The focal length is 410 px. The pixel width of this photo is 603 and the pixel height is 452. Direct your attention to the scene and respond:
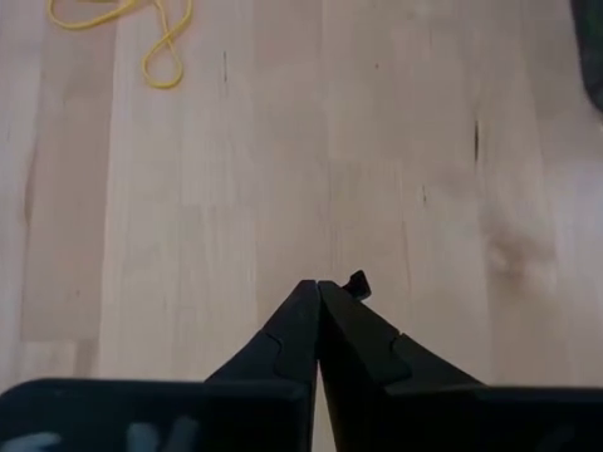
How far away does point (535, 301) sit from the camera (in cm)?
25.3

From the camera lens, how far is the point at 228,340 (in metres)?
0.236

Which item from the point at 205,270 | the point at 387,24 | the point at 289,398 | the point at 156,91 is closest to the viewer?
the point at 289,398

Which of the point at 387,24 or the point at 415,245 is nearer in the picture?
the point at 415,245

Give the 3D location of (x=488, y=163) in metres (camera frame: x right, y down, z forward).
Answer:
(0.119, -0.040, 0.268)

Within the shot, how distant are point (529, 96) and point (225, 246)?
0.736 feet

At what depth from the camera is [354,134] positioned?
26.6cm

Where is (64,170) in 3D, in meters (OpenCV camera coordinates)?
(-0.151, -0.036, 0.249)

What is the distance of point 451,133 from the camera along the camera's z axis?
27.1 cm

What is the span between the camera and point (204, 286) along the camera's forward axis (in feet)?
0.792

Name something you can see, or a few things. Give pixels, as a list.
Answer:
- yellow band (175,37)

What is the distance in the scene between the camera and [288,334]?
0.074m

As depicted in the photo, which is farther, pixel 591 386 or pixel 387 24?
pixel 387 24

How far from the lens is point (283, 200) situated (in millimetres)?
255

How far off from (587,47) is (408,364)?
0.310 m

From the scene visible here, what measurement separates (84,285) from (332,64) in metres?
0.212

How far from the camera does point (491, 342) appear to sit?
0.247 meters

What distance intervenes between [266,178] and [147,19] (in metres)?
0.141
